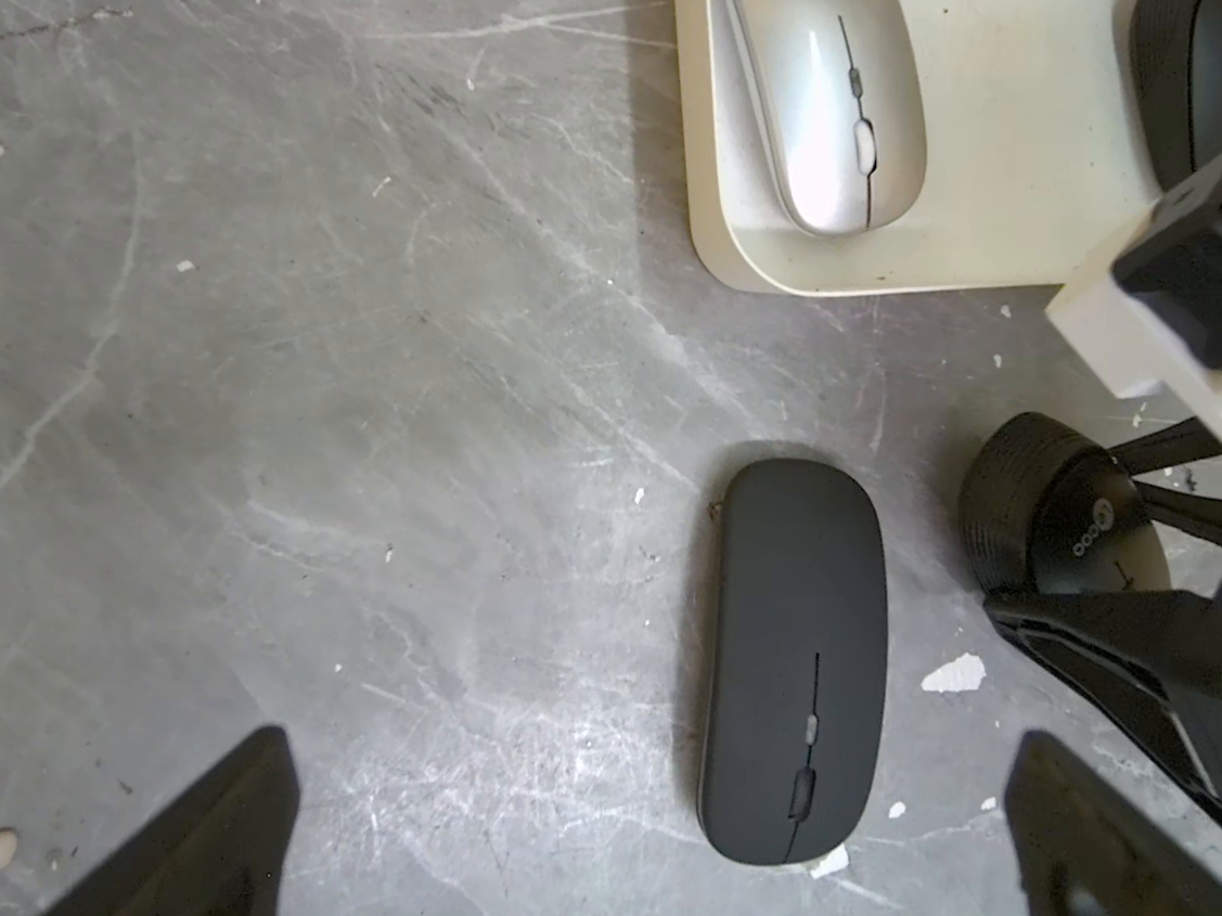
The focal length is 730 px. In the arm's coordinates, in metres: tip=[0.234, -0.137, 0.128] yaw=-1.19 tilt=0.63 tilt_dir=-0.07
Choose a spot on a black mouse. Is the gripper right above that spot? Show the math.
Black mouse: at (797, 700)
Going straight down, the gripper lands at: (510, 591)
Gap right in the image ≈ 0.078 m
Gap up in the image ≈ -0.029 m
Image right, in the arm's axes = (cos(yaw), sin(yaw)) = (cos(-1.19), sin(-1.19)) = (0.372, -0.928)
Image up, in the arm's axes = (-sin(yaw), cos(yaw)) = (0.928, 0.372)
Move = gap right * image right + gap up * image up = 0.078 * (0.372, -0.928) + (-0.029) * (0.928, 0.372) = (0.002, -0.083) m
New position = tip + move = (0.234, -0.137) + (0.002, -0.083) = (0.236, -0.220) m
Length of the move = sqrt(0.002^2 + (-0.083)^2) = 0.083 m
Lined up (within 0.02 m)? 0.083 >= 0.02, so no
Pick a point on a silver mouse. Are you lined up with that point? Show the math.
Silver mouse: at (819, 23)
Going straight down, the gripper lands at: (510, 591)
Gap right in the image ≈ 0.090 m
Gap up in the image ≈ 0.160 m
Image right, in the arm's axes = (cos(yaw), sin(yaw)) = (cos(-1.19), sin(-1.19)) = (0.372, -0.928)
Image up, in the arm's axes = (-sin(yaw), cos(yaw)) = (0.928, 0.372)
Move = gap right * image right + gap up * image up = 0.090 * (0.372, -0.928) + 0.160 * (0.928, 0.372) = (0.182, -0.024) m
New position = tip + move = (0.234, -0.137) + (0.182, -0.024) = (0.416, -0.161) m
Length of the move = sqrt(0.182^2 + (-0.024)^2) = 0.184 m
Lined up (within 0.02 m)? 0.184 >= 0.02, so no
